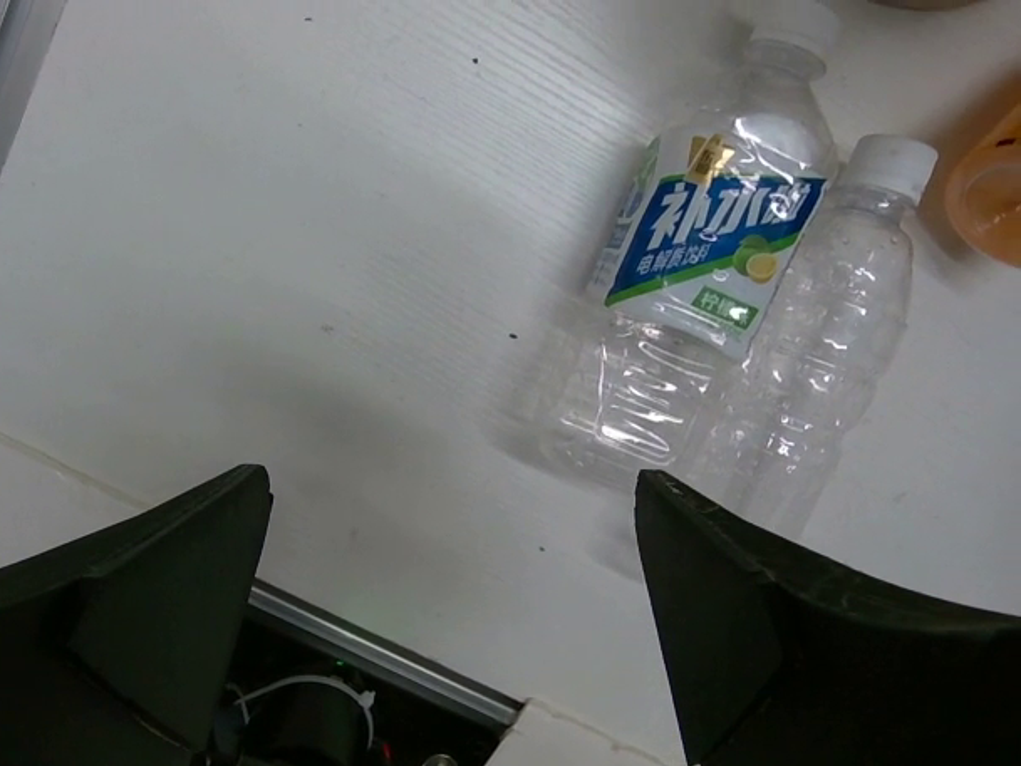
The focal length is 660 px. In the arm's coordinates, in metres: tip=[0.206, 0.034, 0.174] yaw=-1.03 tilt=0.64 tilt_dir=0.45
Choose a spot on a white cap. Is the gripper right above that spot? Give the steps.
White cap: pixel (892, 163)
Going straight down, the gripper lands at: (440, 357)
Gap right in the image ~ 0.175 m
Gap up in the image ~ 0.082 m
Image right, in the arm's axes = (cos(yaw), sin(yaw)) = (cos(-1.03), sin(-1.03)) = (0.515, -0.857)
Image up, in the arm's axes = (-sin(yaw), cos(yaw)) = (0.857, 0.515)
Move = gap right * image right + gap up * image up = 0.175 * (0.515, -0.857) + 0.082 * (0.857, 0.515) = (0.160, -0.108) m
Goal = tip + move = (0.206, 0.034) + (0.160, -0.108) = (0.366, -0.074) m
Length of the move = sqrt(0.160**2 + (-0.108)**2) = 0.193 m
Lined up (within 0.02 m)? 0.193 >= 0.02, so no
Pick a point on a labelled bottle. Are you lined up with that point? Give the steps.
Labelled bottle: pixel (728, 188)
Going straight down, the gripper lands at: (440, 357)
Gap right in the image ~ 0.104 m
Gap up in the image ~ 0.072 m
Image right, in the arm's axes = (cos(yaw), sin(yaw)) = (cos(-1.03), sin(-1.03)) = (0.515, -0.857)
Image up, in the arm's axes = (-sin(yaw), cos(yaw)) = (0.857, 0.515)
Move = gap right * image right + gap up * image up = 0.104 * (0.515, -0.857) + 0.072 * (0.857, 0.515) = (0.115, -0.052) m
Goal = tip + move = (0.206, 0.034) + (0.115, -0.052) = (0.321, -0.018) m
Length of the move = sqrt(0.115**2 + (-0.052)**2) = 0.126 m
Lined up (within 0.02 m)? 0.126 >= 0.02, so no
